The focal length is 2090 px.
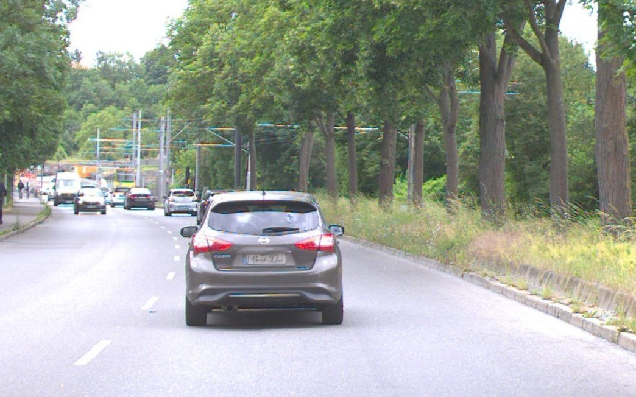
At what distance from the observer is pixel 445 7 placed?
39748mm

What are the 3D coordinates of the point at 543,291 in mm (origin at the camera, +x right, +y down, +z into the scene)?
(3070, 1268, 28307)

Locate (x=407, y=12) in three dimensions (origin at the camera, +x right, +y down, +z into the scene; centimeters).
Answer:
(181, -374, 4223)

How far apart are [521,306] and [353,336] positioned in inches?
231

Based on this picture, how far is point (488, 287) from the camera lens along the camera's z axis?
31937mm

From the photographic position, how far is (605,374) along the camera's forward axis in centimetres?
1702

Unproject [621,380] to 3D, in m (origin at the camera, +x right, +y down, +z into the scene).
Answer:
(2.41, 1.44, 16.46)

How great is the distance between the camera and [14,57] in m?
61.5

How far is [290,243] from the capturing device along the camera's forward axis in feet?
73.4

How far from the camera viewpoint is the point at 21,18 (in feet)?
230

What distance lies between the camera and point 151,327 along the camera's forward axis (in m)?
22.9

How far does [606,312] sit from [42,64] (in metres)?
40.4

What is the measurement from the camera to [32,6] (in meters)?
69.9

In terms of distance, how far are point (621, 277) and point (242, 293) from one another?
526 cm

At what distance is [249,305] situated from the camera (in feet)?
73.8
